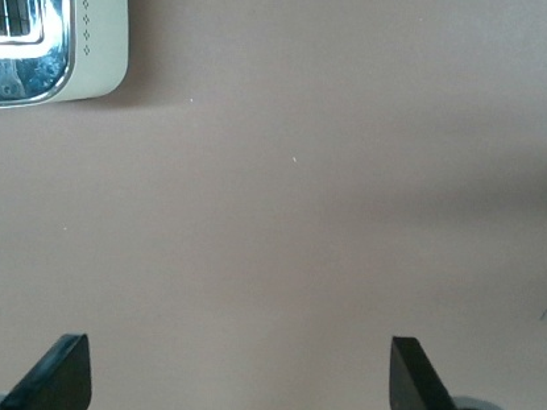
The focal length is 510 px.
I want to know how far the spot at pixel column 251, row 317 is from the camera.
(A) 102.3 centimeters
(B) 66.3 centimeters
B

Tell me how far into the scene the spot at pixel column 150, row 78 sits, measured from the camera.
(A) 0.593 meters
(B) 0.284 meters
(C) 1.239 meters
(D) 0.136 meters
A

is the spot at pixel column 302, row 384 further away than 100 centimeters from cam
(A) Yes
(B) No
B

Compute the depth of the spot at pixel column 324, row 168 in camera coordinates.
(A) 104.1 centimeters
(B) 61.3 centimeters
B

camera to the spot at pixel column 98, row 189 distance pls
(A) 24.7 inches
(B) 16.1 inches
A

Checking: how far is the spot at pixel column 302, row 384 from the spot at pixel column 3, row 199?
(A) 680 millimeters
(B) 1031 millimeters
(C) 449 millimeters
C

